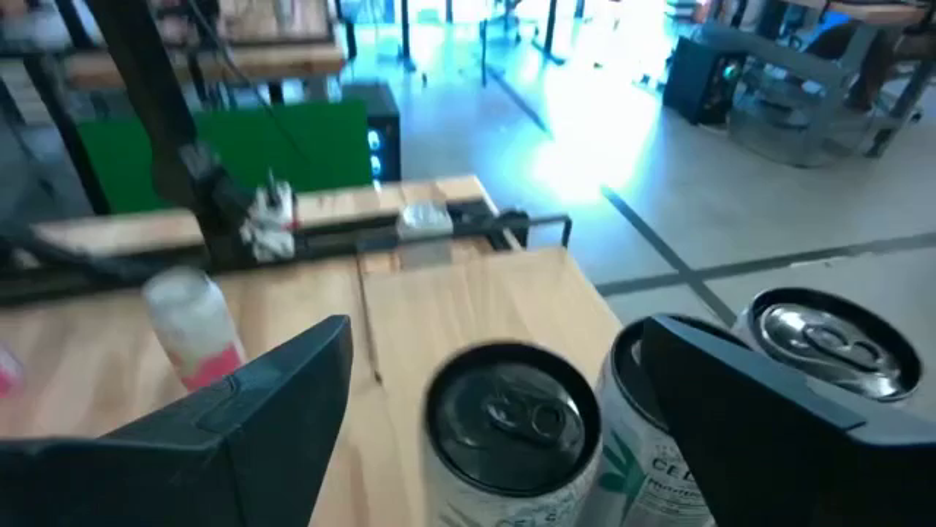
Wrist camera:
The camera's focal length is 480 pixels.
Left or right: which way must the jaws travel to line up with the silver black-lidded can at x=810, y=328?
Easy: right.
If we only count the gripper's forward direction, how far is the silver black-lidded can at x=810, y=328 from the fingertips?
0.058 meters ahead.
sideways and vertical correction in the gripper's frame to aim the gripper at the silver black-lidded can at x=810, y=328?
Go 0.116 meters to the right and 0.029 meters down.
